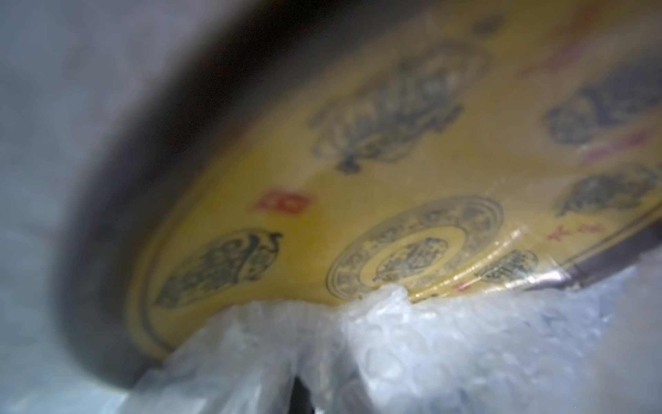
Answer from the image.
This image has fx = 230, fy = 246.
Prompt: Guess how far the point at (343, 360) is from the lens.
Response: 0.085 meters

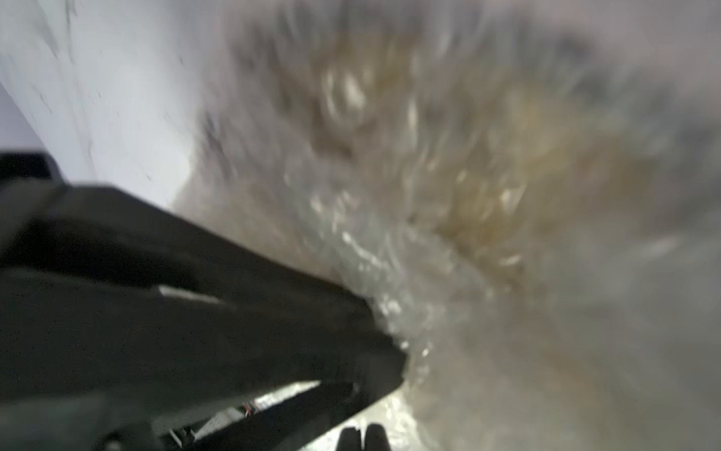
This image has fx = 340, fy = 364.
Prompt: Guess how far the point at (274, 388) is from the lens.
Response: 0.068 meters

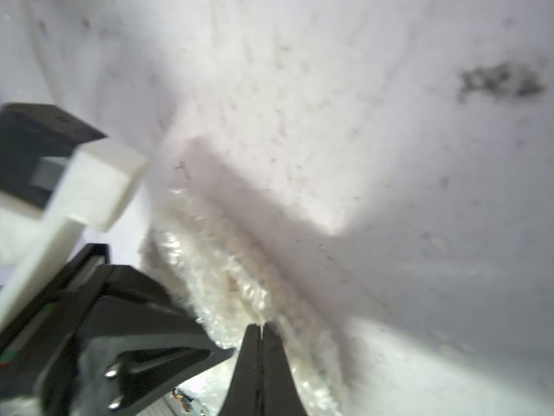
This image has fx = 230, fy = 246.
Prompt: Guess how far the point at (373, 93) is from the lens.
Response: 0.062 meters

